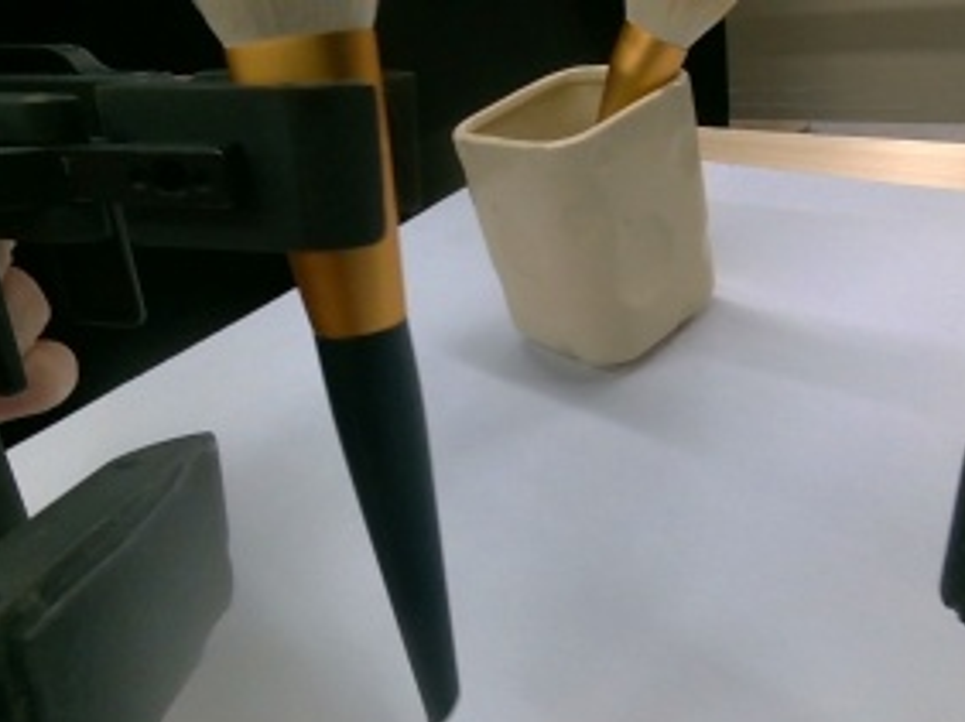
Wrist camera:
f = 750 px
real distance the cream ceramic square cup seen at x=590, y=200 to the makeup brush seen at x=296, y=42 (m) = 0.195
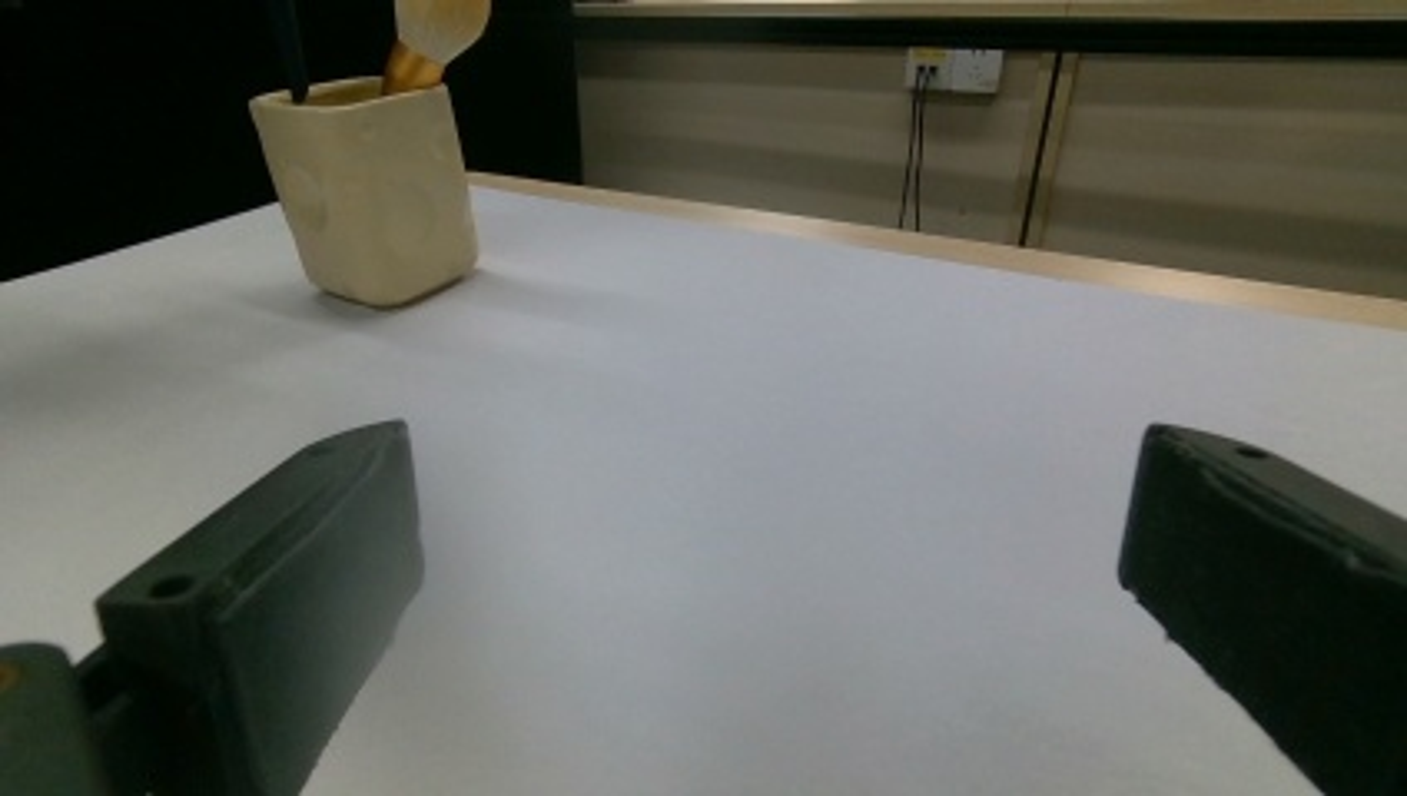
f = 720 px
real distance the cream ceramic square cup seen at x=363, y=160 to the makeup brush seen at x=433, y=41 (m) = 0.071
